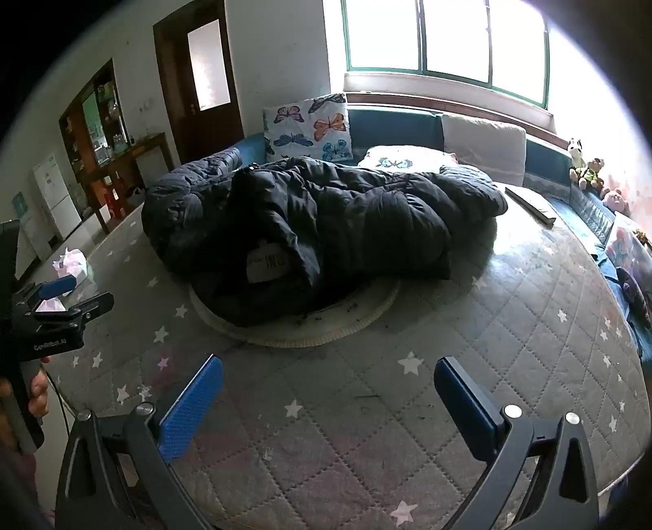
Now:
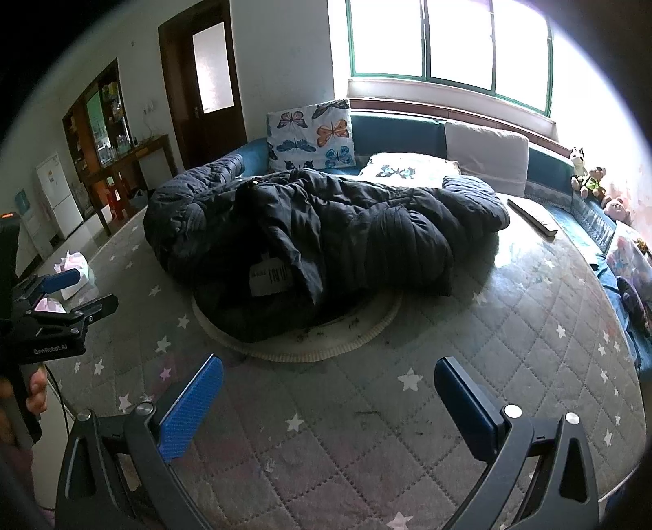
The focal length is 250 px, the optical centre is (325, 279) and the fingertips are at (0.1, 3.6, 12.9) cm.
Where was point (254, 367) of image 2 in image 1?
[251, 354]
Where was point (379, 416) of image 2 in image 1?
[379, 400]
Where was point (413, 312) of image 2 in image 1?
[412, 296]
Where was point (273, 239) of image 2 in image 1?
[269, 223]
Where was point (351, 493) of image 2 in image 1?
[351, 481]
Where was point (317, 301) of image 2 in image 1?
[314, 283]
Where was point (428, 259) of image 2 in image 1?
[426, 242]
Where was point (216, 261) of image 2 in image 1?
[213, 248]
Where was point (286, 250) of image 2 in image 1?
[283, 233]
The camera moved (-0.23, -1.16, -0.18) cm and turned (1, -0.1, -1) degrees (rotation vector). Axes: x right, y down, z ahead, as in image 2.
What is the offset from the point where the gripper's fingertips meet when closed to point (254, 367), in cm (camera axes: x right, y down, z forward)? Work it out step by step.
Same point in image 1: (251, 354)
Lens distortion: too large to triangulate
Estimated depth: about 23.4 cm
Right of the camera: about -7.1 cm
Down from the camera: about 8.9 cm
Offset = (right, down, depth) - fingertips = (-7.1, 8.9, 23.4) - (0.1, 3.6, 12.9) = (-7.2, 5.3, 10.5) cm
Is that point where the fingertips would close? no
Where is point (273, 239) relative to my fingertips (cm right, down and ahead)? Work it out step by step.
Same point in image 1: (269, 223)
Lens distortion: too large to triangulate
Estimated depth: about 22.5 cm
Right of the camera: about -4.8 cm
Down from the camera: about -3.7 cm
Offset = (right, down, depth) - fingertips = (-4.8, -3.7, 22.5) - (0.1, 3.6, 12.9) = (-4.9, -7.3, 9.6) cm
Is that point where the fingertips would close? no
